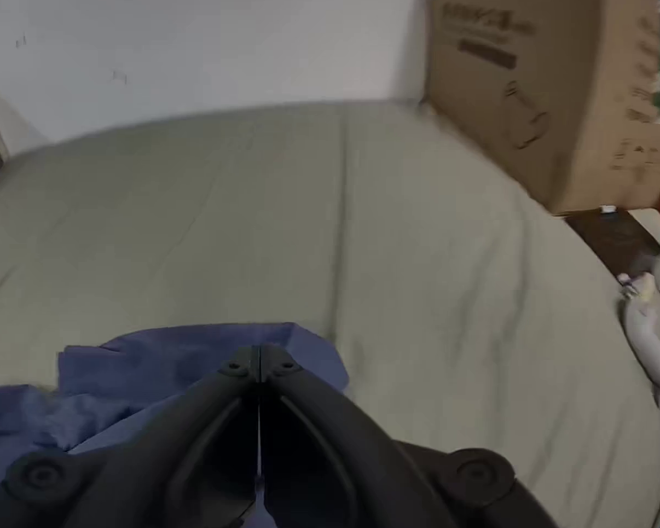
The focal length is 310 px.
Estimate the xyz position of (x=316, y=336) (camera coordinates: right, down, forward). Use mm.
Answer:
(-11, 69, 291)

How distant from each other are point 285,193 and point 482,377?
1.216ft

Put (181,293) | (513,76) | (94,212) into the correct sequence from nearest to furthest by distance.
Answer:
(181,293), (94,212), (513,76)

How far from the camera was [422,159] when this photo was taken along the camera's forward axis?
1.887 feet

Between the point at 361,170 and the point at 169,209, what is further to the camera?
the point at 361,170

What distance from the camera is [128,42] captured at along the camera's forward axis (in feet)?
1.902

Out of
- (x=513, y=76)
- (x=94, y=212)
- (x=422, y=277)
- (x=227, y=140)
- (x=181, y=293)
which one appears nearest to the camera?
(x=181, y=293)

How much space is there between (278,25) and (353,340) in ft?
2.654

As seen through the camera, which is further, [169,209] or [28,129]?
[28,129]

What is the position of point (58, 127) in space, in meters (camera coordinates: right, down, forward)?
(-0.884, -0.439, 0.679)

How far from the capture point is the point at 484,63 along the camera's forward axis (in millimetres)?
559

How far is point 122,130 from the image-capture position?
71.9 centimetres

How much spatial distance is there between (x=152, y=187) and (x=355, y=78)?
66.7 centimetres

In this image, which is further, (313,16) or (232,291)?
(313,16)

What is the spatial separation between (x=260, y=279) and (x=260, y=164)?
0.920 ft

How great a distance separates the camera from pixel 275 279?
351 mm

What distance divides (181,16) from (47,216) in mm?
631

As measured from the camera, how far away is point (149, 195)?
468 mm

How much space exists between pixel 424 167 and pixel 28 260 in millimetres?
714

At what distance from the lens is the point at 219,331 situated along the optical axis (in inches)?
10.88

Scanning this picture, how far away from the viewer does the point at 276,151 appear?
57.9 centimetres

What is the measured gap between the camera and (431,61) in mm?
776

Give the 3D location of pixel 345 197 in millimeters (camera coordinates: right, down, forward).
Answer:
(25, -100, 470)
